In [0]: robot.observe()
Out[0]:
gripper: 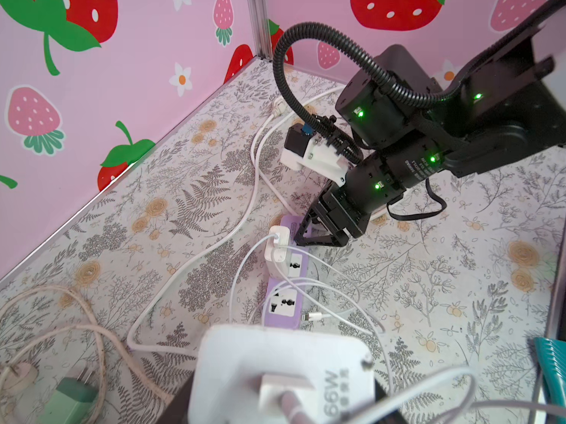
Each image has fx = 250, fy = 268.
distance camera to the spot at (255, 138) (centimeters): 52.6
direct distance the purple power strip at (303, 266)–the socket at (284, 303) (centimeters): 5.6
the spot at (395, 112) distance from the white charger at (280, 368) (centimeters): 21.9
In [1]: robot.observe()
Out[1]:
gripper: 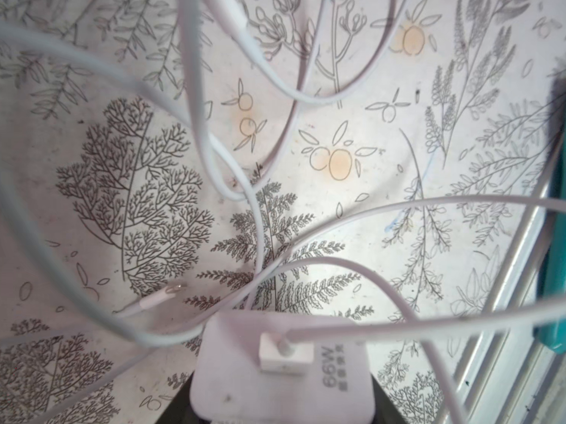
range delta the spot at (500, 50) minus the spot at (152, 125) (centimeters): 2.2
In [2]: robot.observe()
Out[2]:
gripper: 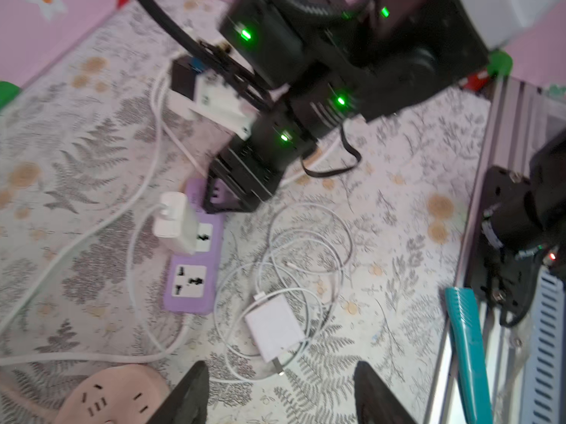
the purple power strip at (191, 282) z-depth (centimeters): 28.3
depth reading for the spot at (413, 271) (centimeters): 32.6
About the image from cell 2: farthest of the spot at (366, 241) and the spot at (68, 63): spot at (68, 63)
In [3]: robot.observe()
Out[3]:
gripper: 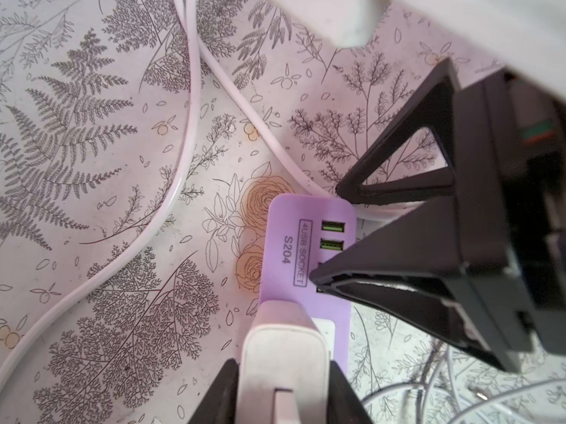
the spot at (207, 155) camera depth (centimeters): 17.8
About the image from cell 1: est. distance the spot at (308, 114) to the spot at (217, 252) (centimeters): 6.9
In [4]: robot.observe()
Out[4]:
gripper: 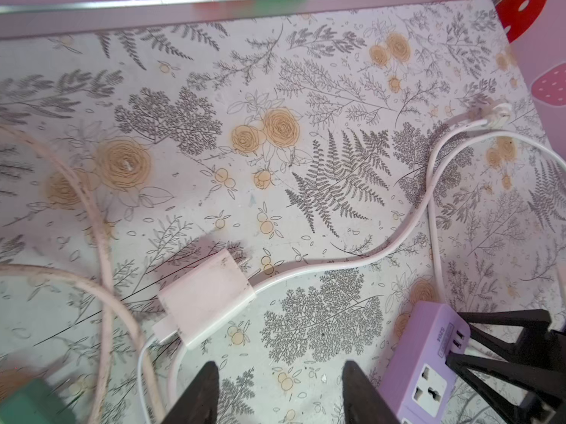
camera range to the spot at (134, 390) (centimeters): 17.9
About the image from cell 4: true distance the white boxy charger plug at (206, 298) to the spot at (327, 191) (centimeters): 15.3
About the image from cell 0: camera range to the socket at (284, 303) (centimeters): 33.2
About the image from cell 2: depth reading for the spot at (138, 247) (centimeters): 32.5
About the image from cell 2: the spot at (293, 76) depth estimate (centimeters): 18.3
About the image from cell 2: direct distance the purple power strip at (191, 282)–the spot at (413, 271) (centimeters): 27.5
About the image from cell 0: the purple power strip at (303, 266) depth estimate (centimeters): 36.0
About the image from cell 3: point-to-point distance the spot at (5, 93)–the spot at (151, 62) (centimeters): 10.7
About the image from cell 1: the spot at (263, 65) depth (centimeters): 10.7
